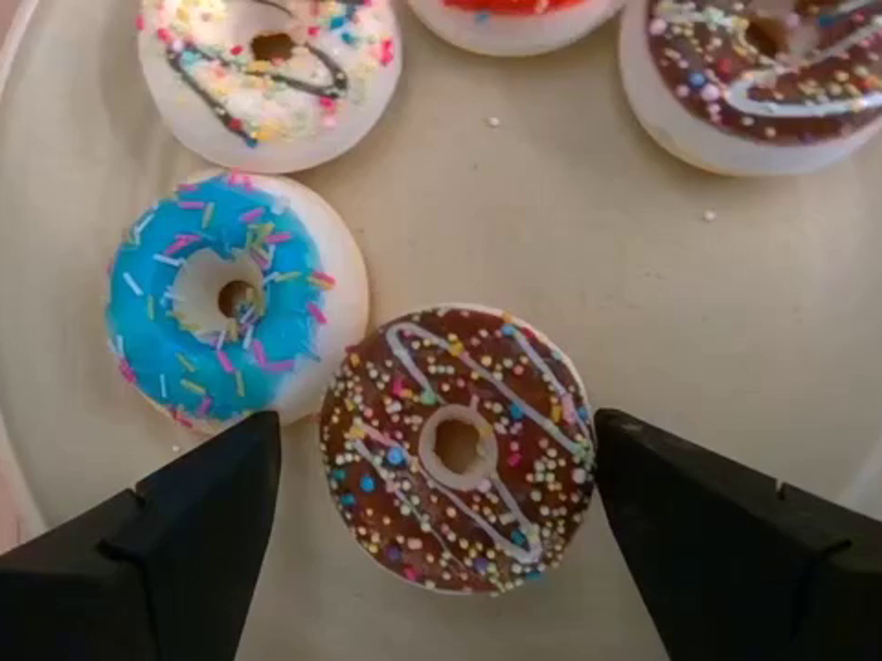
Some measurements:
Turning the picture a quarter turn clockwise, is the blue donut @ column 234, row 298 then below or above the chocolate donut @ column 456, row 447? Answer: above
From the camera's view, does putting your hand on the right side of the chocolate donut @ column 456, row 447 and pushing move the chocolate donut @ column 456, row 447 toward the white donut @ column 272, row 72? Answer: yes
